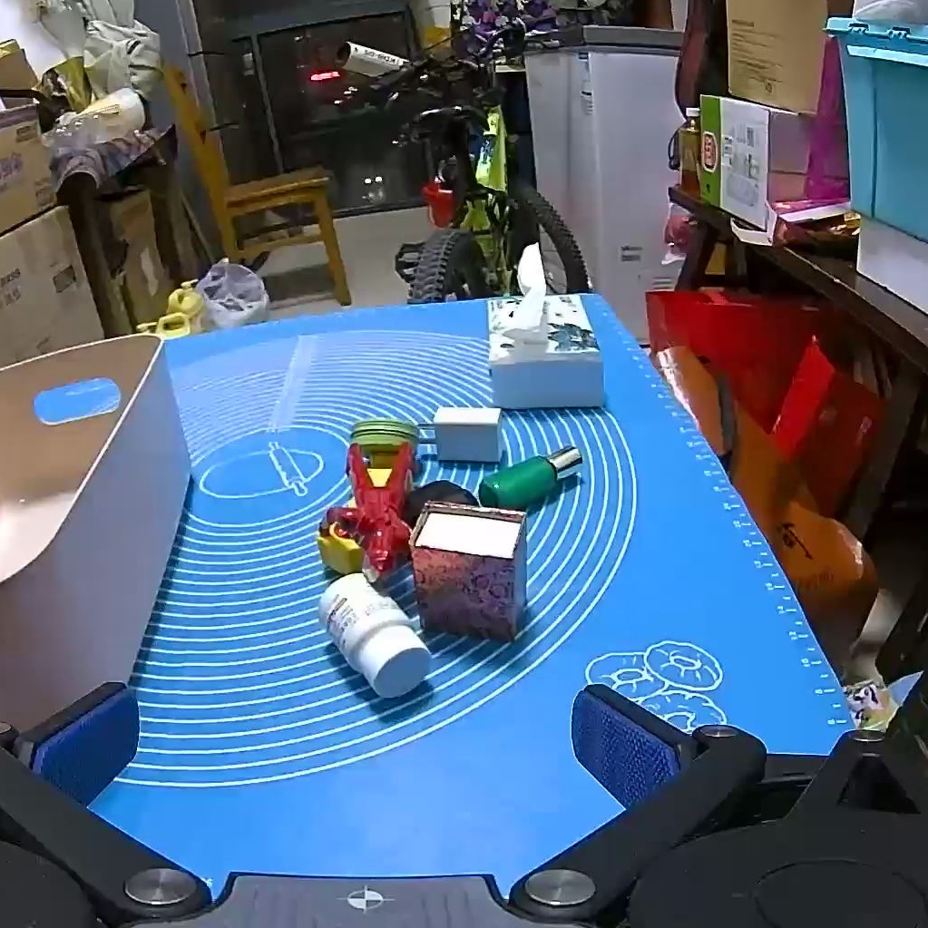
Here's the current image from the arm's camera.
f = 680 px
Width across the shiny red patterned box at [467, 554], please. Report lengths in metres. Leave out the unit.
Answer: 0.058
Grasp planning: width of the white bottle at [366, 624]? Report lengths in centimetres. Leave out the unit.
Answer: 3.6
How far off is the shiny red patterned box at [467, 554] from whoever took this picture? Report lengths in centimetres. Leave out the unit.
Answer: 32.9
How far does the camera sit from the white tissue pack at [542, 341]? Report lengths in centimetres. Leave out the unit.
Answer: 51.7
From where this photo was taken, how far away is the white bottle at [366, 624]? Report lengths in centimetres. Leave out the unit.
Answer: 33.2
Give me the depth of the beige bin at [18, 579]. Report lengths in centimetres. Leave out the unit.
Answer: 26.6
